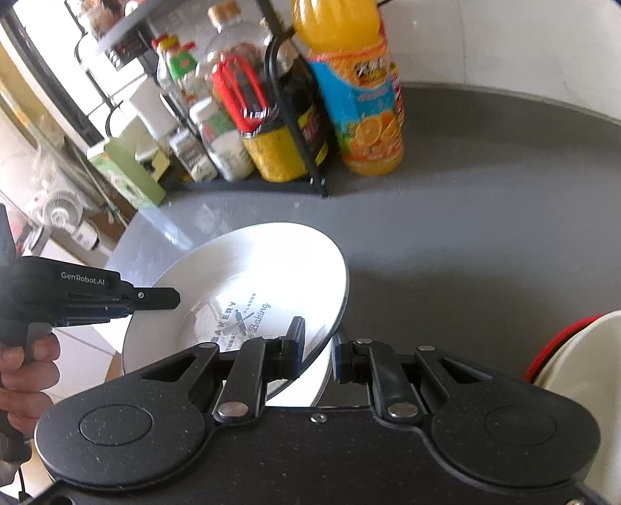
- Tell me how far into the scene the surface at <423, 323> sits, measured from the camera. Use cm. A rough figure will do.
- 26 centimetres.
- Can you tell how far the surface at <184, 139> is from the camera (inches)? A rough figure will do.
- 15 inches.
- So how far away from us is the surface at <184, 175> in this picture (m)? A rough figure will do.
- 0.47 metres.
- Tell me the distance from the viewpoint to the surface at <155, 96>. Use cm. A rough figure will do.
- 35 centimetres.
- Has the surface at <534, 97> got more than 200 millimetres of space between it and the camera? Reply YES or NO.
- YES.
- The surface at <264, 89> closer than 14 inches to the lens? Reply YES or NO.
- YES.
